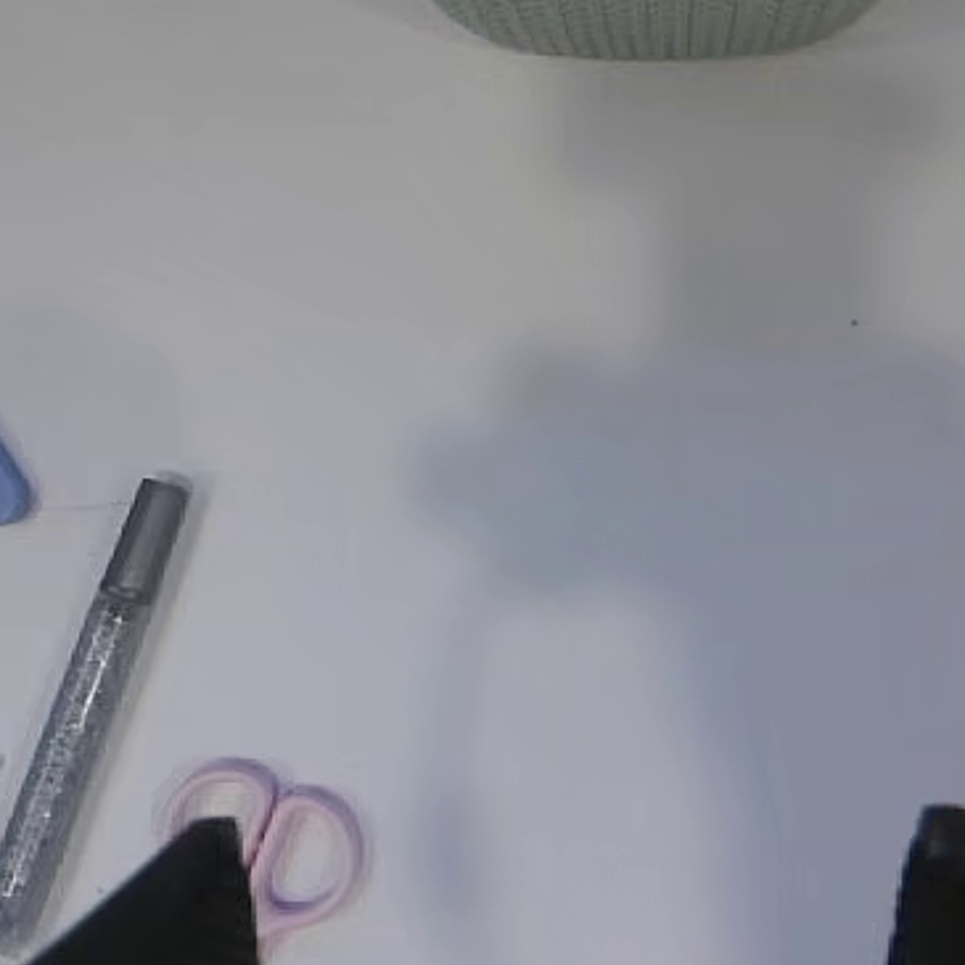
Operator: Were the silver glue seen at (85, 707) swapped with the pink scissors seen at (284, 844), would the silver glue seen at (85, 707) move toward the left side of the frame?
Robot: No.
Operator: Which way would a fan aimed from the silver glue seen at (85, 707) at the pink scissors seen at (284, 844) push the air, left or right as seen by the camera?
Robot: Right.
